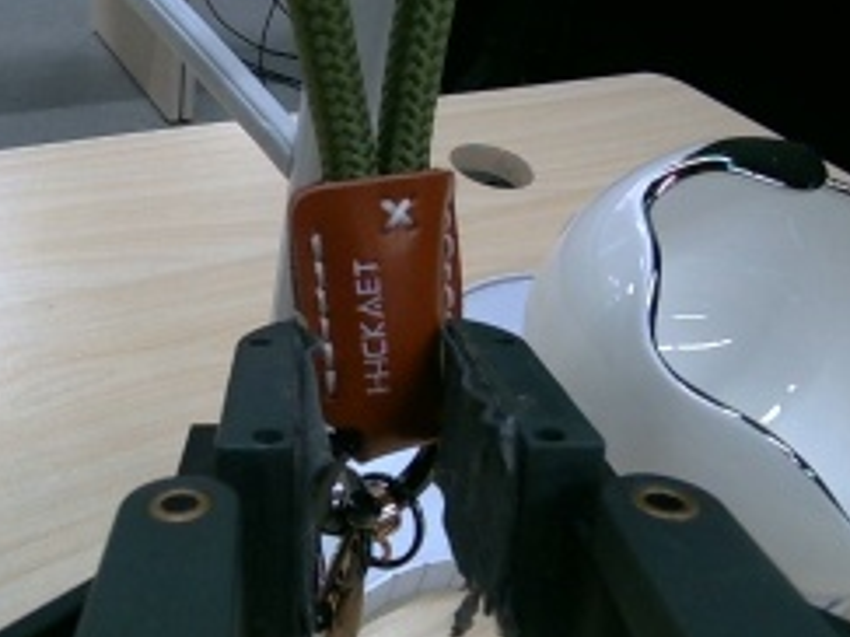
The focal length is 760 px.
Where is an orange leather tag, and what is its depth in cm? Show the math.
Pixel: (372, 229)
Endpoints: (367, 179), (391, 451)
Apparent size = √((391 − 367)² + (451 − 179)²) = 273 px
Physical size ≈ 3.8 cm
Distance = focal length × physical size / apparent size = 760 × 3.8 / 273 = 10.6 cm
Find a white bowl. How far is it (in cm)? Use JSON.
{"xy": [785, 372], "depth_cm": 27.0}
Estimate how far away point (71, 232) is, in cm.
33.3
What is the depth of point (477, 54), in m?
1.41
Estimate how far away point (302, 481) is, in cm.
7.8
